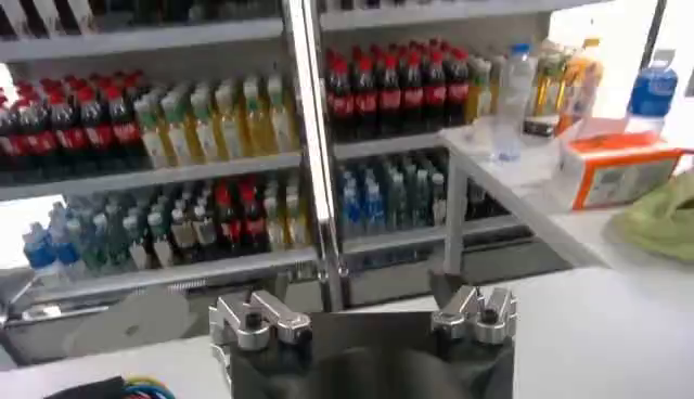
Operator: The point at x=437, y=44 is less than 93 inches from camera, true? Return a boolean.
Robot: True
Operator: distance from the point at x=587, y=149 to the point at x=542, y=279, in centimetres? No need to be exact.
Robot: Roughly 24 centimetres
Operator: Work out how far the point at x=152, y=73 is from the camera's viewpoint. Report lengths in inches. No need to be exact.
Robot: Roughly 48 inches
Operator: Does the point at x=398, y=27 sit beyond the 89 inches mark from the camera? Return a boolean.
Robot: False
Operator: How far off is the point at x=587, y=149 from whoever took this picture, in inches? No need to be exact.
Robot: Roughly 21 inches
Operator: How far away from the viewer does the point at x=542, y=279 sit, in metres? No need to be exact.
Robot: Roughly 0.42 metres
